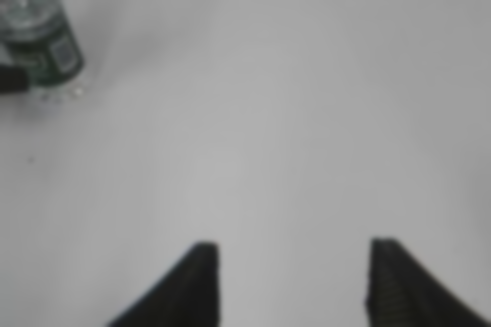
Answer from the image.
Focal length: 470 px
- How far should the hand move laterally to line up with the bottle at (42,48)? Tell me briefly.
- About 22.7 cm left, I think.
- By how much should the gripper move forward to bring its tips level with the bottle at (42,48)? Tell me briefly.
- Around 34.9 cm to go.
